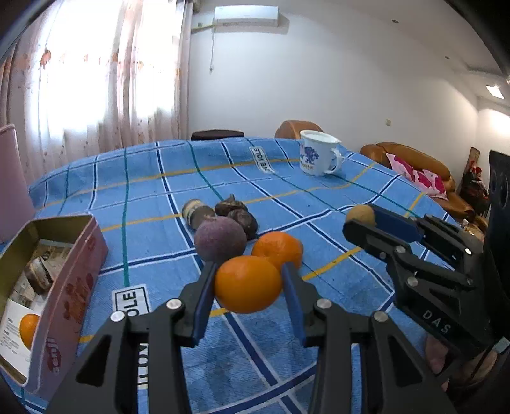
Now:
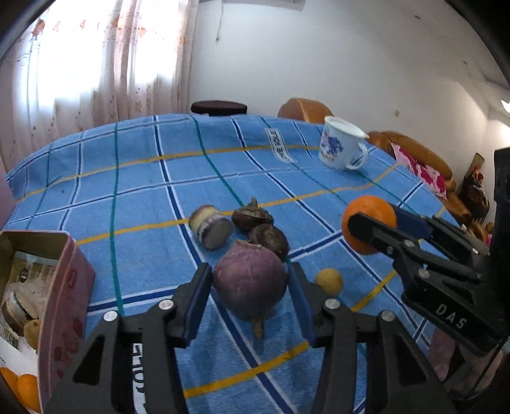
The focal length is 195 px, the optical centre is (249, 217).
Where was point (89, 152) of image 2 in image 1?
[103, 171]
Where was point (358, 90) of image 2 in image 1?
[348, 106]
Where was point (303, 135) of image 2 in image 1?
[284, 149]
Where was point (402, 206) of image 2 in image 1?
[379, 199]
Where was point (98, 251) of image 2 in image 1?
[112, 235]
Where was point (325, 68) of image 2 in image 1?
[315, 88]
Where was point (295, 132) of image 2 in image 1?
[277, 148]
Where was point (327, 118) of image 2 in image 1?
[302, 131]
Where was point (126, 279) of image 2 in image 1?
[133, 251]
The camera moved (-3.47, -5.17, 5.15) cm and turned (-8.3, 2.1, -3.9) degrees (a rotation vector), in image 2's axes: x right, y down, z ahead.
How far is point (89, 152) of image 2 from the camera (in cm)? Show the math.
Same point in image 1: (103, 171)
Lens distortion: too large to triangulate
Depth ≈ 24.4 cm
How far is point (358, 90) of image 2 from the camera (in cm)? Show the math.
Same point in image 1: (348, 106)
Lens distortion: too large to triangulate
Depth ≈ 182.5 cm
